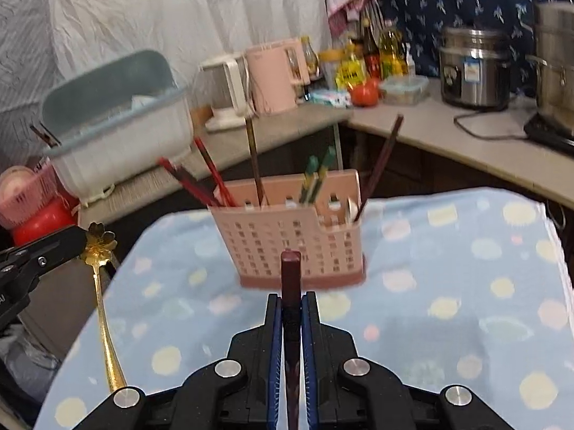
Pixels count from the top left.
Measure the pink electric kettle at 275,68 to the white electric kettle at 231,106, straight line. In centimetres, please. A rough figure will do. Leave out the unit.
18
